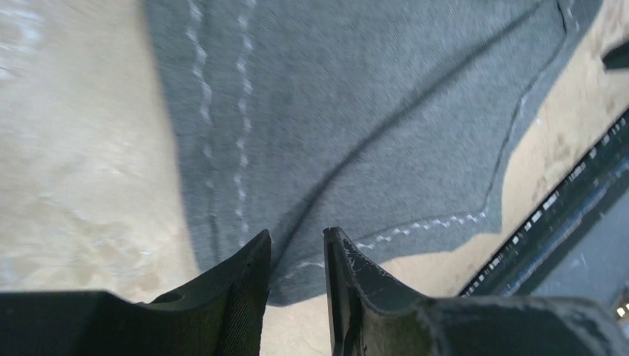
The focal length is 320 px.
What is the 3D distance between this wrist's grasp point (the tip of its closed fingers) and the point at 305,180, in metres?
0.081

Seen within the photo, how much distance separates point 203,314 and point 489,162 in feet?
0.899

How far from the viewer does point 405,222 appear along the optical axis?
0.265 metres

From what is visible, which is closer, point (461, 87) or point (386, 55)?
point (386, 55)

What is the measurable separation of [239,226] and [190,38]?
0.119m

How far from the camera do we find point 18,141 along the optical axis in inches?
6.09

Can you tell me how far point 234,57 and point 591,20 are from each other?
1.005ft

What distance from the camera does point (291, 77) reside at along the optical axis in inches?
7.63

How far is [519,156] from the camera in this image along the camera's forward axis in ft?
1.011

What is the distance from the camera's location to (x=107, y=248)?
0.628 ft

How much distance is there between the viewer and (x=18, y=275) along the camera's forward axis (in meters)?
0.178

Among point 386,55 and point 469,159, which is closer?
point 386,55

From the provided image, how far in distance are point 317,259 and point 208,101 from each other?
137 mm

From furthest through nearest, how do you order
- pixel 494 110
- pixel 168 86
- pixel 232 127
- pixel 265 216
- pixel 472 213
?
pixel 472 213 > pixel 494 110 > pixel 265 216 > pixel 232 127 > pixel 168 86

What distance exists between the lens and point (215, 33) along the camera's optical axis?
6.66 inches

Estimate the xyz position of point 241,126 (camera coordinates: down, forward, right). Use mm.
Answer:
(-33, 194, -47)

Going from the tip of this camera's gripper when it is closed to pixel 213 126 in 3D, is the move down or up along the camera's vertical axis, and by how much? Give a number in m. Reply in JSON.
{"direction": "up", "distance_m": 0.057}

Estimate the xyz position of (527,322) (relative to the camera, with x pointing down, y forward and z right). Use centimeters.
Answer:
(1.5, 3.3, 2.1)

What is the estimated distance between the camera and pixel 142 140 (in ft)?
0.578

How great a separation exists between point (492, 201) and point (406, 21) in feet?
0.599

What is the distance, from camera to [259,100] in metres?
0.192

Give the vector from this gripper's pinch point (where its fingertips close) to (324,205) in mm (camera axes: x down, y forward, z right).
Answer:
(-7, 85, 12)

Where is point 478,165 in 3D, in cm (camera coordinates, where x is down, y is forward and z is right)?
(-1.3, 26.9, 13.4)

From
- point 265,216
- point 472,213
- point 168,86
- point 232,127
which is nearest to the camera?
point 168,86

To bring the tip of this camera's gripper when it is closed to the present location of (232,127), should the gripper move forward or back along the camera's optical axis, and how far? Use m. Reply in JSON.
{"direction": "forward", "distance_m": 0.044}

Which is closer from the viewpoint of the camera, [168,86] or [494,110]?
[168,86]

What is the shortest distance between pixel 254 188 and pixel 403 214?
12.5 cm
